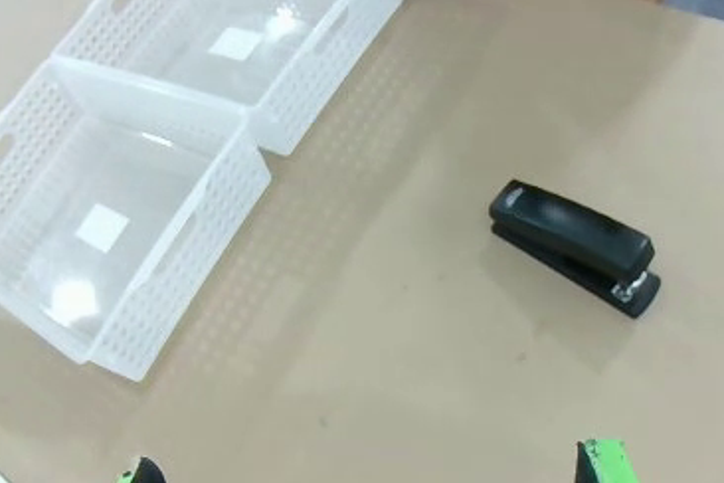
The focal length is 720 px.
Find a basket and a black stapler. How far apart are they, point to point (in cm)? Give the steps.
Basket: at (248, 12), depth ≈ 65.4 cm
Black stapler: at (582, 242), depth ≈ 42.4 cm
Offset across the image ≈ 37.0 cm
Depth offset = 65.4 - 42.4 = 23.0 cm
Total distance = √(offset across the image² + depth offset²) = √(37.0² + 23.0²) = 43.6 cm
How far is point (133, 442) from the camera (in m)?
0.483
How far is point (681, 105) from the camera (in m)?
0.511
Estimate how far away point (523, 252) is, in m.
0.485
